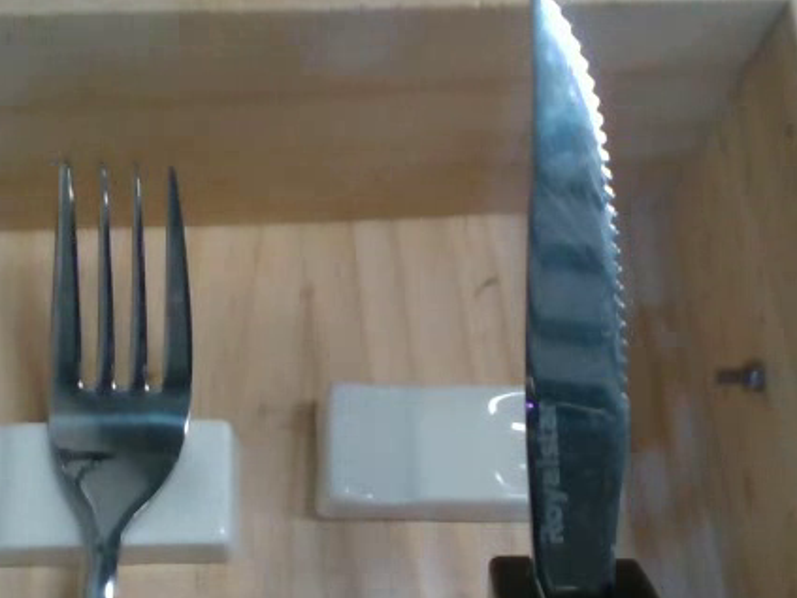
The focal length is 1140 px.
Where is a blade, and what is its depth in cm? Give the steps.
Position in the image: (575, 304)
Endpoints: (528, 290), (620, 290)
Size in the image = 620 - 528 = 92 px
Physical size ≈ 1.3 cm
Distance = focal length · physical size / size in the image = 1140 · 1.3 / 92 = 16.1 cm
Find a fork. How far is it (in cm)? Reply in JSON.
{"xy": [115, 436], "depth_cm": 26.7}
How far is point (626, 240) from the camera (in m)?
0.31
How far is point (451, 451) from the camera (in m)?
0.28
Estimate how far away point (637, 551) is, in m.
0.29
